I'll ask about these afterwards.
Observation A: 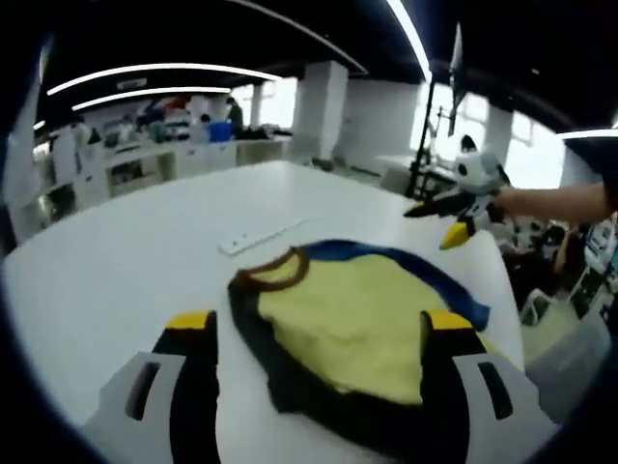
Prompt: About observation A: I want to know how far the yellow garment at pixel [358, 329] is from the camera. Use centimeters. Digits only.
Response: 24.0

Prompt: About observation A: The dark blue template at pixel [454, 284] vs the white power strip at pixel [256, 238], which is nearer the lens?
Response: dark blue template

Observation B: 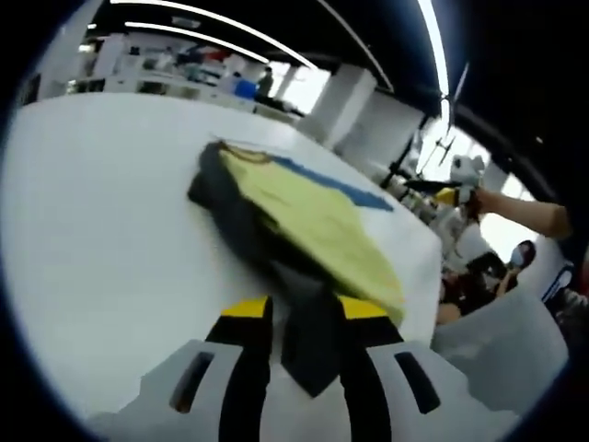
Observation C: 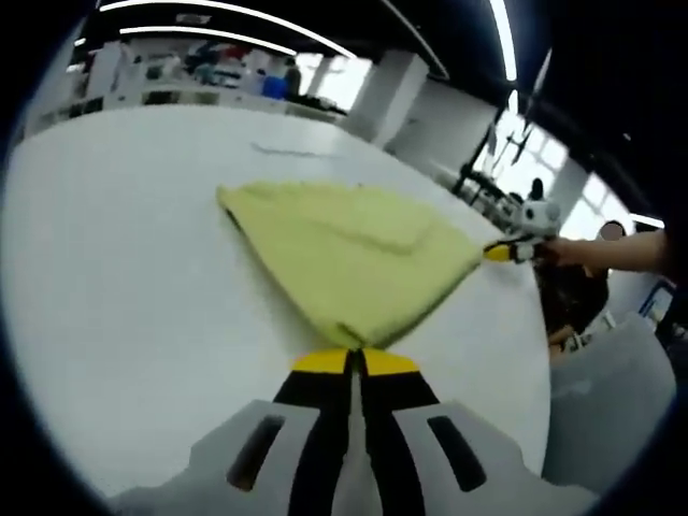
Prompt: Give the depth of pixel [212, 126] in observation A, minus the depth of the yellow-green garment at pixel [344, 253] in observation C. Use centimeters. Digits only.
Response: 191.6

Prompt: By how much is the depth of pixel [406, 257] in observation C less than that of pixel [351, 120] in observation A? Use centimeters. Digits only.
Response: 414.5

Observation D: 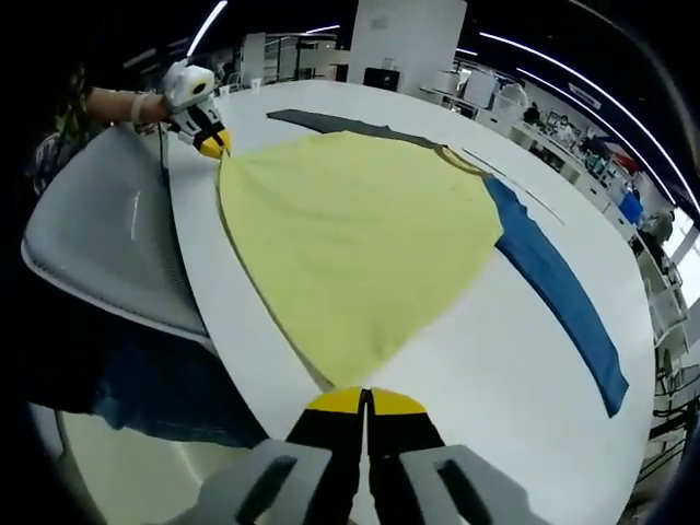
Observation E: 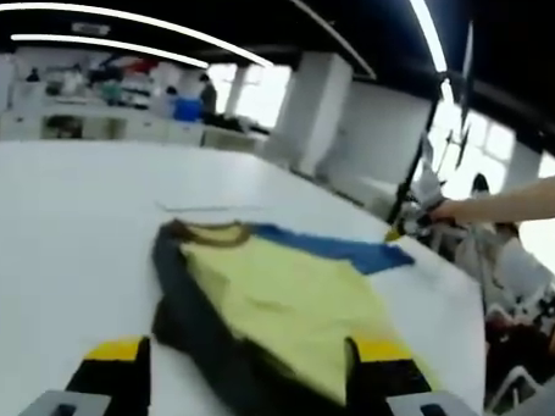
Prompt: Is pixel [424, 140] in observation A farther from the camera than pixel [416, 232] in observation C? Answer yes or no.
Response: yes

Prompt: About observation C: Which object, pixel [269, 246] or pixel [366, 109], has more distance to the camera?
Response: pixel [366, 109]

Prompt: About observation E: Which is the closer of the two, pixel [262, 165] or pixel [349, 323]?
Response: pixel [349, 323]

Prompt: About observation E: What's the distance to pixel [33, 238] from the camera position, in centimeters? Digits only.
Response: 21.0

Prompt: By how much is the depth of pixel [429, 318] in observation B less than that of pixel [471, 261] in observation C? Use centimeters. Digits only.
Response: 10.1

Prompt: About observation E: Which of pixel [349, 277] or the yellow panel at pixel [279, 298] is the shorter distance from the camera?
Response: yellow panel at pixel [279, 298]

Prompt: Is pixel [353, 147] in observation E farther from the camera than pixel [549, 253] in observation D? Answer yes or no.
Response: yes

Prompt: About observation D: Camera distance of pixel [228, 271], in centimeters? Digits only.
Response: 17.4

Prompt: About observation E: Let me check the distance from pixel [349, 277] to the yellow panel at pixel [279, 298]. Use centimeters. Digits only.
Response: 12.1

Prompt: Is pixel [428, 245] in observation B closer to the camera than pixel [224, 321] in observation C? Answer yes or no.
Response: no

